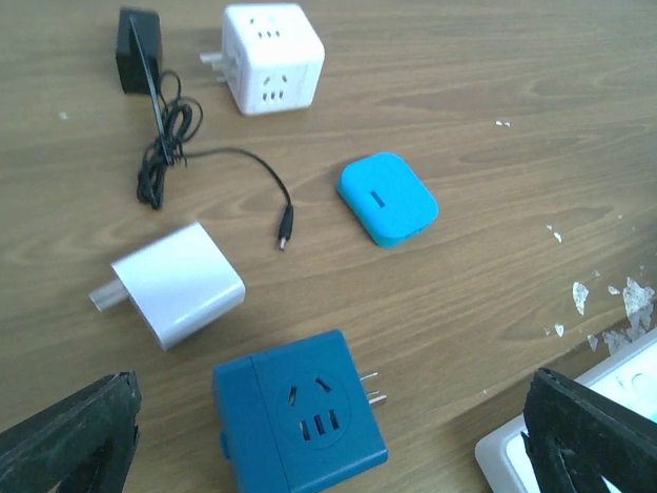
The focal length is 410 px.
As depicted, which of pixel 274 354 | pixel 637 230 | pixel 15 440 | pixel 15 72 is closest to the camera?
pixel 15 440

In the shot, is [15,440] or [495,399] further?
[495,399]

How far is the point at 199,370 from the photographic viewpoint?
220mm

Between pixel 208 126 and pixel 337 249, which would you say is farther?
pixel 208 126

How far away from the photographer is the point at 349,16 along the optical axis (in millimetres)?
413

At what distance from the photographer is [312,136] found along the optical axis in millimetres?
321

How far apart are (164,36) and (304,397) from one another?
1.018 feet

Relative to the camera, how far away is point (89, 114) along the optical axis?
0.917ft

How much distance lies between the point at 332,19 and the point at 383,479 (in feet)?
1.291

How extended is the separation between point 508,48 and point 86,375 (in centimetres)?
50.2

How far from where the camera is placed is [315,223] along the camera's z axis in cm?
28.4

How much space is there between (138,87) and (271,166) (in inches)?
4.31

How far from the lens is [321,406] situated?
0.558 ft

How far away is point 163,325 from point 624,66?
60.8 cm

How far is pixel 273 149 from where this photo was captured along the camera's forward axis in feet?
1.002

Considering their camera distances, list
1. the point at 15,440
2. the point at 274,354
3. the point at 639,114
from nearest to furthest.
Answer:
the point at 15,440 < the point at 274,354 < the point at 639,114

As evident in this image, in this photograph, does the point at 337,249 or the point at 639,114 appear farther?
the point at 639,114

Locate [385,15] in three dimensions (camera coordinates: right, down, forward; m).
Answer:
(0.059, -0.241, 0.430)

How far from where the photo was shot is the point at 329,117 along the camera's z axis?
1.104 feet

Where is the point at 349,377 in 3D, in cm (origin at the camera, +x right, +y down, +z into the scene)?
(0.9, 5.7, 17.9)

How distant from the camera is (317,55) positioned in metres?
0.289

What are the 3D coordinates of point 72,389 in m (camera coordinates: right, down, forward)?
(-0.127, 0.071, 0.200)

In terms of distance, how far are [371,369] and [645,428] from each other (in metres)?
0.185
